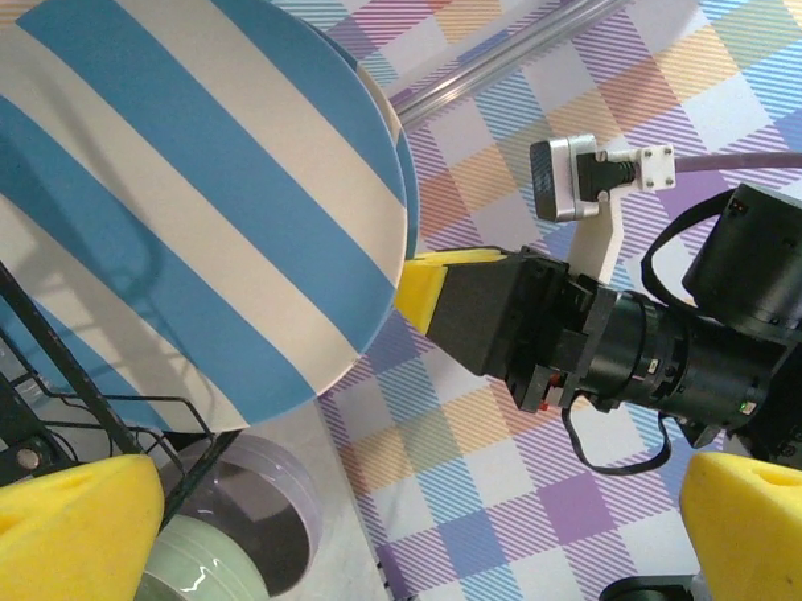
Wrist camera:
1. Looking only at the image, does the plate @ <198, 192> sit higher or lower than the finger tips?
The plate @ <198, 192> is higher in the image.
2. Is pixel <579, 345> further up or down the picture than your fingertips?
Pixel <579, 345> is further up in the picture.
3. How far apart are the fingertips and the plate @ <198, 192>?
It measures 18.9 centimetres.
